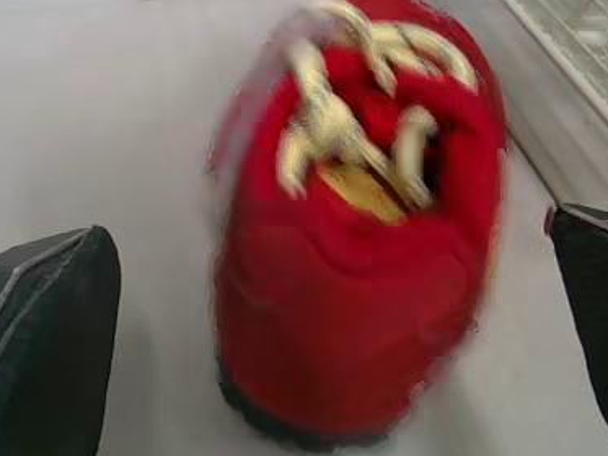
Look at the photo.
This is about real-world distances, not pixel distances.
> How far do you reckon point (437, 48) is from point (413, 39)? Tell me briefly.
Estimated: 6 mm.
> How far do you reckon point (302, 360) is from point (251, 147)? Tell me briefly.
Estimated: 44 mm.
> How far do you reckon point (276, 170) is from point (365, 334)? Tell me briefly.
Estimated: 36 mm.
> For point (413, 39) and point (365, 334), which is farther from the camera? Tell me briefly.
Farther: point (413, 39)
> Does the camera see point (289, 316) from a shorter distance than point (437, 48)? Reply YES or NO.
YES
